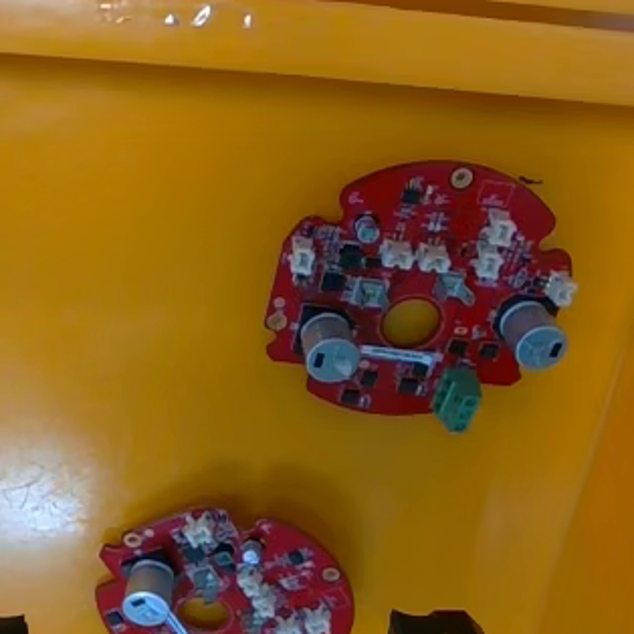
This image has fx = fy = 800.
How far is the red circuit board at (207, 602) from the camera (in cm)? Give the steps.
True size ≈ 9.0 cm
Edge pixels: (105, 624), (344, 573)
Apparent size = √((344 - 105)² + (624 - 573)²) = 244 px
Distance = focal length × true size / apparent size = 800 × 9.0 / 244 = 29.5 cm
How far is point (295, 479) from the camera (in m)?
0.277
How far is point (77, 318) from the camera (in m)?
0.248
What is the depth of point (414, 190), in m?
0.228
